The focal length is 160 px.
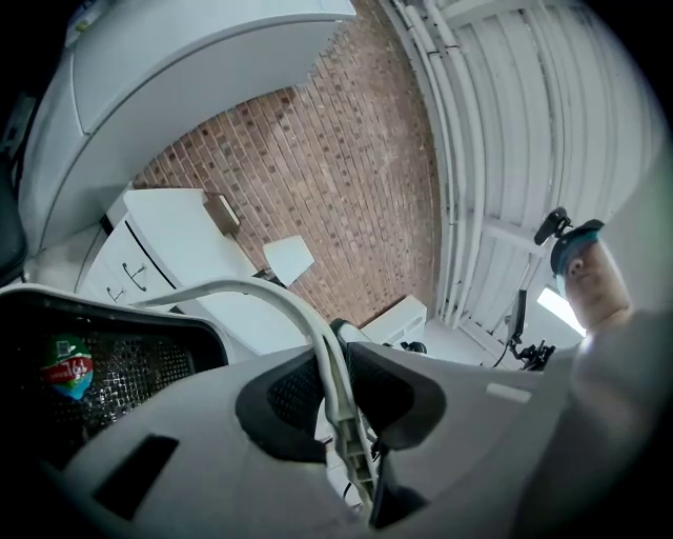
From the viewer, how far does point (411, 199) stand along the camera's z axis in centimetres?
124.4

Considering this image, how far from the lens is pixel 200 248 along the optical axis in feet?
1.58

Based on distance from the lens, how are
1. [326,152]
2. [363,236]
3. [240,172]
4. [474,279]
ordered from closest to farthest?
[240,172], [326,152], [363,236], [474,279]

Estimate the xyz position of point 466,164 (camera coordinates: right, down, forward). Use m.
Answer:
(1.096, -0.853, 0.973)

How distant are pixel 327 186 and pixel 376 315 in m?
1.46

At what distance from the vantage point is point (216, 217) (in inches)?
26.49

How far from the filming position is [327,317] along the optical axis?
1463 mm

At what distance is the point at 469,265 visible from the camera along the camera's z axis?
4.617 feet

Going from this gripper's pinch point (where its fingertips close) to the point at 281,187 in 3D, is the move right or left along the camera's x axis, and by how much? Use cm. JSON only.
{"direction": "left", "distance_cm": 32.9}

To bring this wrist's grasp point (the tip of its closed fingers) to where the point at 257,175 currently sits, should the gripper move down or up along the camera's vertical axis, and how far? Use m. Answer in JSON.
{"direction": "up", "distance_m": 0.562}

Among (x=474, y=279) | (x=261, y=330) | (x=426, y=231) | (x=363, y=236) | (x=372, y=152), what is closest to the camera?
(x=261, y=330)

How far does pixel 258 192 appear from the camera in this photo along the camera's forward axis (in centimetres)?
80.8

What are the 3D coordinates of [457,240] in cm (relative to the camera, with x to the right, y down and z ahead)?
(127.4, -26.5, 141.0)

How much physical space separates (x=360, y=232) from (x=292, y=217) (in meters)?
0.52

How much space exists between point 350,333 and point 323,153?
3.345 feet

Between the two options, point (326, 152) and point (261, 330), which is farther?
point (326, 152)

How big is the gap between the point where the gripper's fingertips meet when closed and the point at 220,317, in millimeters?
497

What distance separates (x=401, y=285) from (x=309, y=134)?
163.8 cm

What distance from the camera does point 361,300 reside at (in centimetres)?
154.5

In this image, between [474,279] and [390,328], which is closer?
[390,328]

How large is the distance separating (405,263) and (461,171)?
1.01 metres

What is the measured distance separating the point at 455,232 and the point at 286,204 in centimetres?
166.2

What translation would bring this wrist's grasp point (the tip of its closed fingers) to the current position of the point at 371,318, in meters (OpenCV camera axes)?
(0.406, 0.558, 1.654)

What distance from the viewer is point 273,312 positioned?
2.878 feet

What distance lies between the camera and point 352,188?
1016 mm

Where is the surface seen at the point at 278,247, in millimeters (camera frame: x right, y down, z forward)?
(-239, -74, 628)

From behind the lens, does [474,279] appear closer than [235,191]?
No
